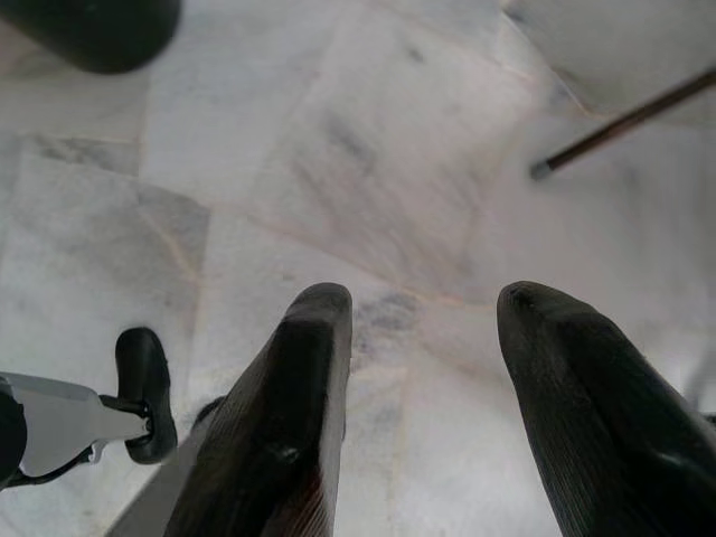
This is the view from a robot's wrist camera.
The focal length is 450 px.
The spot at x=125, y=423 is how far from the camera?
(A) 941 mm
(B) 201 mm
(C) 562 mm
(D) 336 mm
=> (C) 562 mm
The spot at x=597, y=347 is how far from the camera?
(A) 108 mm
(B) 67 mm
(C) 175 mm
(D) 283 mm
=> (B) 67 mm
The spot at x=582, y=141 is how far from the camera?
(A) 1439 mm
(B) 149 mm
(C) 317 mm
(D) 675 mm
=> (D) 675 mm
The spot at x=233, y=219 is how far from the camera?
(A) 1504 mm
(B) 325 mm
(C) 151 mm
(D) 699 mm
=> (D) 699 mm
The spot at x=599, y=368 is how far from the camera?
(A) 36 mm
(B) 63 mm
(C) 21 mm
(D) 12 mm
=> (B) 63 mm
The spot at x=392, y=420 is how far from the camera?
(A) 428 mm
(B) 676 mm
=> (B) 676 mm
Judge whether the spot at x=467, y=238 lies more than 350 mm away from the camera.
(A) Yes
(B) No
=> (A) Yes
